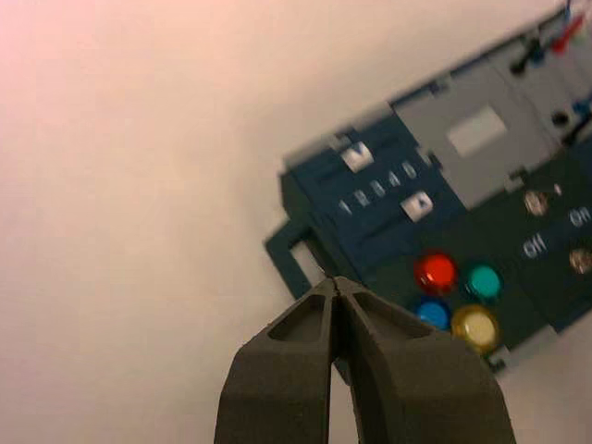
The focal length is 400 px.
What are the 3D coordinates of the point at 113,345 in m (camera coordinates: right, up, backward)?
(-0.143, -0.097, -0.318)

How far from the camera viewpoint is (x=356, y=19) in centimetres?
42.5

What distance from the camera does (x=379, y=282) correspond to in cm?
28.9

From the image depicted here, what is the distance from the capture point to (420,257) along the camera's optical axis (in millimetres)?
293

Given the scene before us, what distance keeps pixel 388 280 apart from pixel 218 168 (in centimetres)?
17.6

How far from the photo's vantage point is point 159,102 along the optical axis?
0.378 m

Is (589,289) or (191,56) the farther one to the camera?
(191,56)

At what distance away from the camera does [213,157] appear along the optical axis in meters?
0.361

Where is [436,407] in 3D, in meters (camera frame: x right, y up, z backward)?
(0.024, -0.032, -0.068)

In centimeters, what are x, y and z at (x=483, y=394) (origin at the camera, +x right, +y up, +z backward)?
(3.3, -3.0, -6.9)

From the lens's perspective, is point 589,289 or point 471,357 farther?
point 589,289

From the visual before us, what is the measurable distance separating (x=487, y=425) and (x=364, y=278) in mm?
223

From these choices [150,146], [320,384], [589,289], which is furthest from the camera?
[150,146]

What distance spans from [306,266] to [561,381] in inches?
8.77

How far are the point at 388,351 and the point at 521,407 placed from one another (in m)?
0.295

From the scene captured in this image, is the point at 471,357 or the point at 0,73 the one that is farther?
the point at 0,73

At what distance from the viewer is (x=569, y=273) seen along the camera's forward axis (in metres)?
0.289

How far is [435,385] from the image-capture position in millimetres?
70

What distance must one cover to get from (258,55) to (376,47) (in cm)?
12.0

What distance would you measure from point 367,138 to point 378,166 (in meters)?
0.026

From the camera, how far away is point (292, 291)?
28.9 centimetres

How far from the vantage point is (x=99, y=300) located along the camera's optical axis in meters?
0.325

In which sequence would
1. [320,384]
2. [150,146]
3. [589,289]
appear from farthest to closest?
[150,146], [589,289], [320,384]
